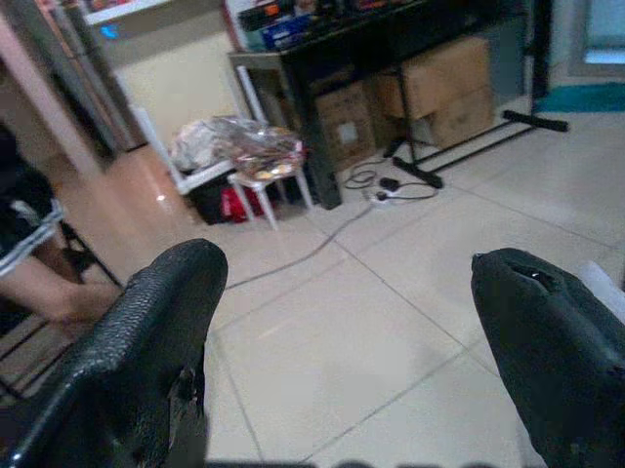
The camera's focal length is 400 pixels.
| Distance (the small white table at (264, 197), the spot at (266, 417)) | 88.0 cm |
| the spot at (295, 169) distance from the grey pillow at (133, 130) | No grey pillow in view |
